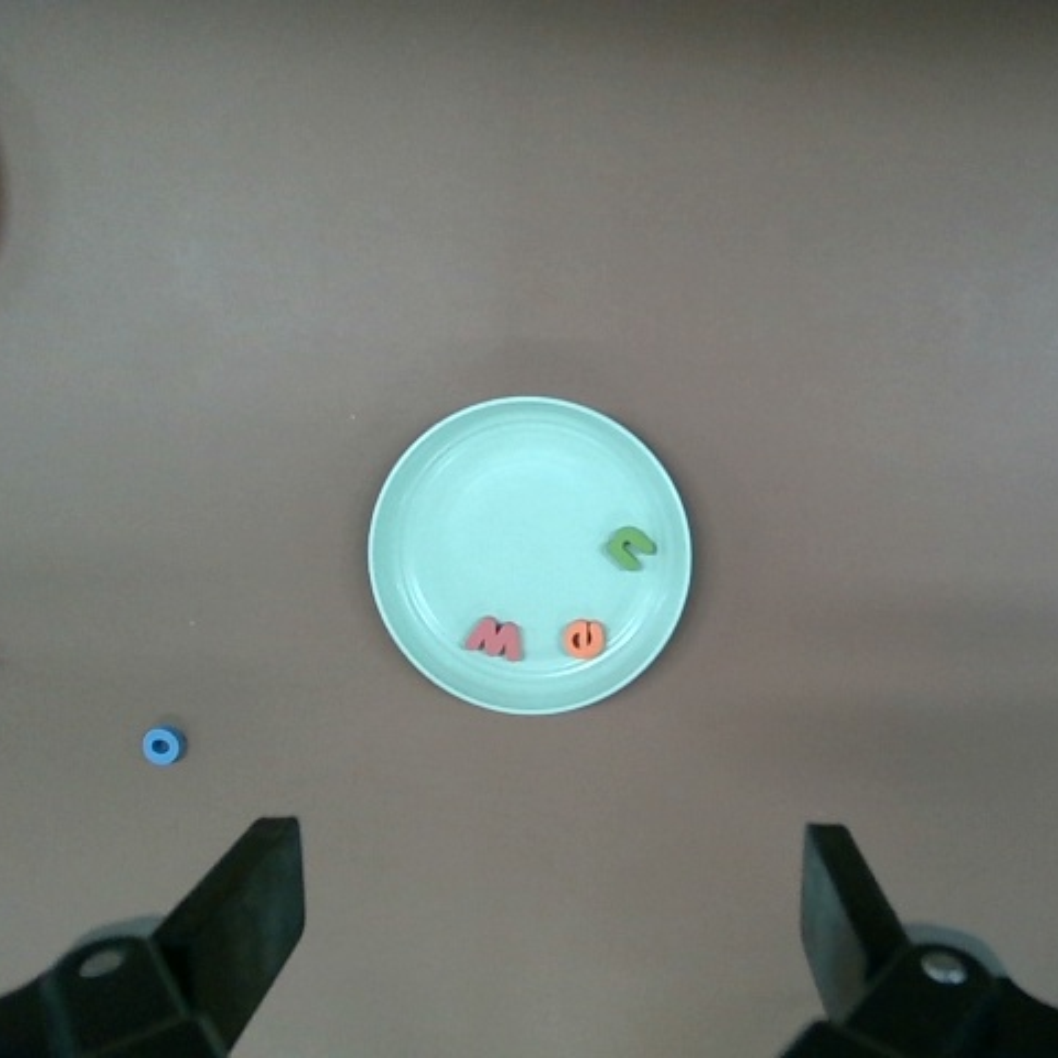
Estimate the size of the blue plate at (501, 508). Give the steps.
Actual span ≈ 19.8 cm
Opposite edges: (369, 555), (691, 555)
Span in the image = 691 - 369 = 322 px
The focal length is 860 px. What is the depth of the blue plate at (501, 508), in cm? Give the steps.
Depth = focal length × actual span / span in the image = 860 × 19.8 / 322 = 52.9 cm
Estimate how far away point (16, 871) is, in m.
0.591
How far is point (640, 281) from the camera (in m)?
0.523
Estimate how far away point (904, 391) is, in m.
0.528
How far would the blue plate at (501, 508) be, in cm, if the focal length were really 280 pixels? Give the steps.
Depth = focal length × actual span / span in the image = 280 × 19.8 / 322 = 17.2 cm
